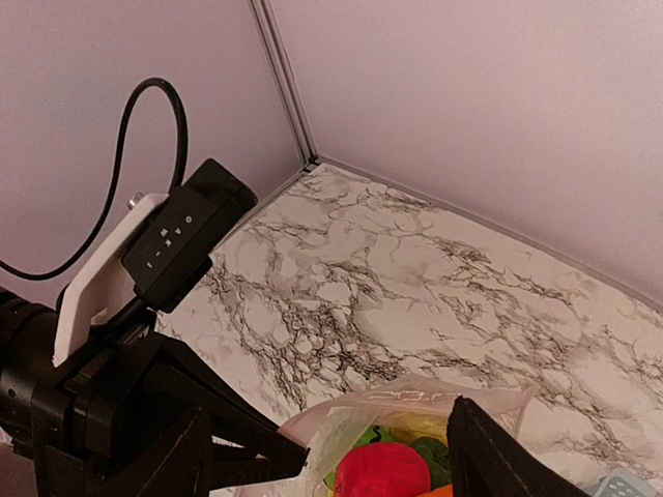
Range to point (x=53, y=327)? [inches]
About 4.7 in
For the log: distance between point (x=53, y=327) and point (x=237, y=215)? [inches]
About 3.8 in
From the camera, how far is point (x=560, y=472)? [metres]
About 0.287 m
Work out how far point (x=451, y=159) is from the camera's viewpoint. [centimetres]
About 56.4 cm
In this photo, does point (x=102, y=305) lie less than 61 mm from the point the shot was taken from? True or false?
False
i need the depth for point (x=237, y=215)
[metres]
About 0.115 m
